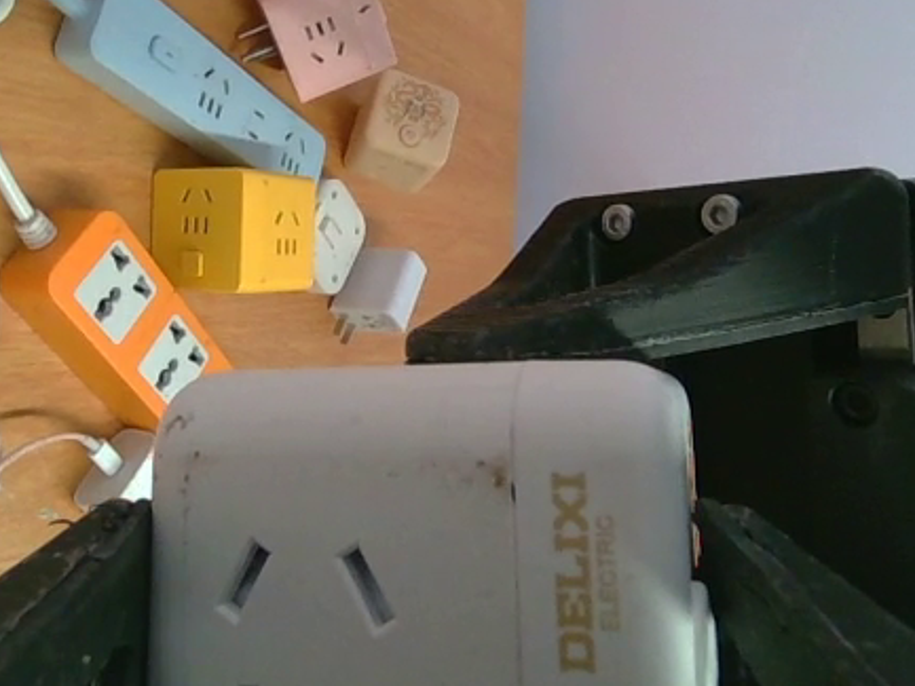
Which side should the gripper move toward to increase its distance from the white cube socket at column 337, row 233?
right
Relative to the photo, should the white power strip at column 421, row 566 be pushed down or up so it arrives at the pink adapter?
up
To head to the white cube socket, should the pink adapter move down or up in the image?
down
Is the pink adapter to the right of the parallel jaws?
no
